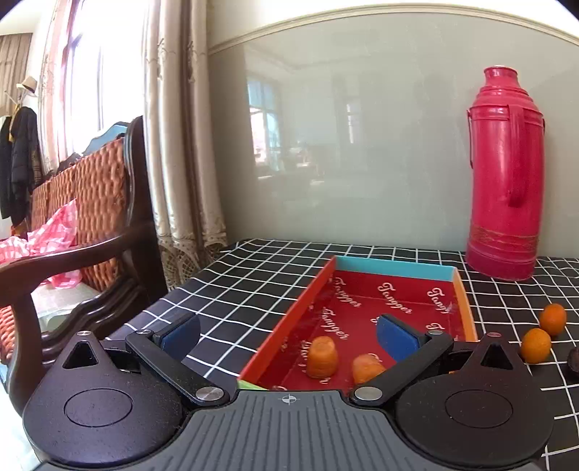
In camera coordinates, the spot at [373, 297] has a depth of 34.9 centimeters.
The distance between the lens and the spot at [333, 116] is 52.3 centimeters.
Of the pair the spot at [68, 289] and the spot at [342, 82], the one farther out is the spot at [68, 289].
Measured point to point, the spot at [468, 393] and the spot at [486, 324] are 28.8 centimeters apart.
